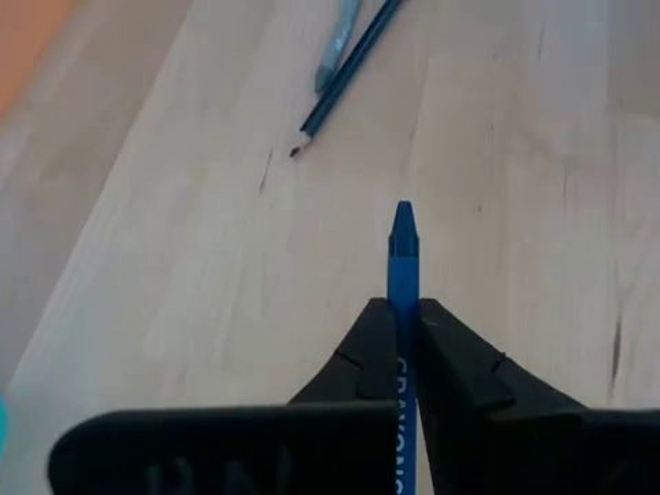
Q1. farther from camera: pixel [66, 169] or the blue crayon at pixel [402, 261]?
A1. Pixel [66, 169]

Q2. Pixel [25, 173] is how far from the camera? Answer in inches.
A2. 9.0 inches

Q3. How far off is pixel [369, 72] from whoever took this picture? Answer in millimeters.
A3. 237 millimeters

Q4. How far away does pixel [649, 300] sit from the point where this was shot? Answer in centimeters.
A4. 17.8 centimeters

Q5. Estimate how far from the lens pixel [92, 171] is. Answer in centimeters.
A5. 22.6 centimeters

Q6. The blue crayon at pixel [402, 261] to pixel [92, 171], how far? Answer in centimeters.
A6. 18.2 centimeters

